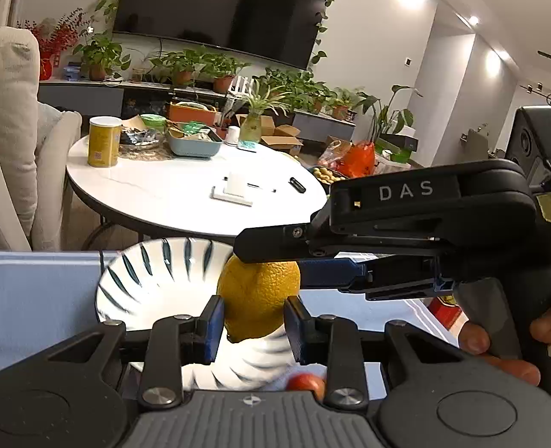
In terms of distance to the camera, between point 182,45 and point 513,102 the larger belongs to point 513,102.
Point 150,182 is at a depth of 73.3 centimeters.
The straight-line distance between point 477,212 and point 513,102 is 627.7 centimeters.
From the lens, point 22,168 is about 37.7 centimeters away.
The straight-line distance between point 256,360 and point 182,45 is 242.2 centimeters.
